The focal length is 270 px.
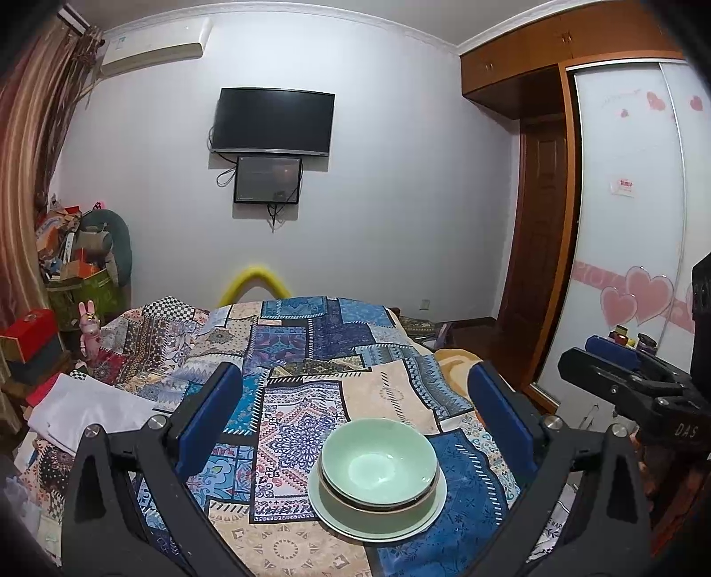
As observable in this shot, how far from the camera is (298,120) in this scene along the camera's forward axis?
4.461 feet

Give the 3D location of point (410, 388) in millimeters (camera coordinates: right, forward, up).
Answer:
(120, 566, -225)

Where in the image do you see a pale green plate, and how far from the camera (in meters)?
(427,515), 0.241 meters

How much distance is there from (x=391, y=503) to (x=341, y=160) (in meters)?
1.700

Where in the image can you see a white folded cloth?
(84, 413)

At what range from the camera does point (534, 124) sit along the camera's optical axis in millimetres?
1656

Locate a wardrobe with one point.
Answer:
(630, 222)

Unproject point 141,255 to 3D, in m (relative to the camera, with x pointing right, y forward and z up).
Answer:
(-1.345, 1.316, 0.198)

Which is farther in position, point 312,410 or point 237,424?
point 312,410

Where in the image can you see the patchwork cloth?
[311,354]

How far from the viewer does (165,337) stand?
2.698 feet

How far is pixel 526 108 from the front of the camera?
151.7cm

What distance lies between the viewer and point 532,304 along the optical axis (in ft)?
6.186

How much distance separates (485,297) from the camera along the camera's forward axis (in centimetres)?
229.8

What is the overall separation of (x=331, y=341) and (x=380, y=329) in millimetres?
175

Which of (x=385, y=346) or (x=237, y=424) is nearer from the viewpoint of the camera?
(x=237, y=424)

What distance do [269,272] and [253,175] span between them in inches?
23.58

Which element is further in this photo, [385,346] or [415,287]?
[415,287]

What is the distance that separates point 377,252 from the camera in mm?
1827

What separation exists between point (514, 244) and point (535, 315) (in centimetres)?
64.5

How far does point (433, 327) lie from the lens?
5.602 ft
